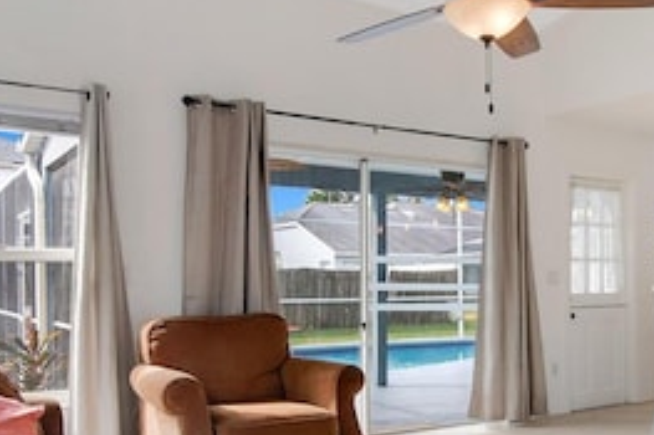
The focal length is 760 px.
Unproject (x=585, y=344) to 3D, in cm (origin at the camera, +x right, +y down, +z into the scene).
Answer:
(218, 107, 615)

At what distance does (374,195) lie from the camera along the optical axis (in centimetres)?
548

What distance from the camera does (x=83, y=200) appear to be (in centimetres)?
414

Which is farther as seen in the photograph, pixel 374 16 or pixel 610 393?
pixel 610 393

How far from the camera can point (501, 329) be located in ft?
18.2

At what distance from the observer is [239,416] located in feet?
11.7

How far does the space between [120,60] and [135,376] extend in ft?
5.74

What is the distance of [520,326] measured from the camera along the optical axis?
5.57 m

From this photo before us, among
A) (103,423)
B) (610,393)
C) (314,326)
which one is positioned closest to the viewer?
(103,423)

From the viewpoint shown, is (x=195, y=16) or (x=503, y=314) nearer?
(x=195, y=16)

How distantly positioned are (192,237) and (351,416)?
141cm

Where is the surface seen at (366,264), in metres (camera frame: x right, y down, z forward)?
(0.29, 0.34, 5.28)

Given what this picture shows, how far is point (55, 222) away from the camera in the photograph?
4303 mm

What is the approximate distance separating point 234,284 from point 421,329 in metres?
2.04

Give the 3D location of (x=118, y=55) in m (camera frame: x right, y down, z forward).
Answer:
(-1.12, -0.86, 4.44)

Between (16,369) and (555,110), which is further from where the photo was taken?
(555,110)

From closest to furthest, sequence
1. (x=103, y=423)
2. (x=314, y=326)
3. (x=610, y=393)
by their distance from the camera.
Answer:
1. (x=103, y=423)
2. (x=314, y=326)
3. (x=610, y=393)

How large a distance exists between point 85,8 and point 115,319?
1.67m

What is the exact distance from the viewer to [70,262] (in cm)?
425

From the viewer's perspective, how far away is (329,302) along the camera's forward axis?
5250 millimetres

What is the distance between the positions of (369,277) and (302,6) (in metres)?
1.82

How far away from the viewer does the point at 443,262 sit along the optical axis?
231 inches

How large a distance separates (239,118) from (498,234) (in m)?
2.15
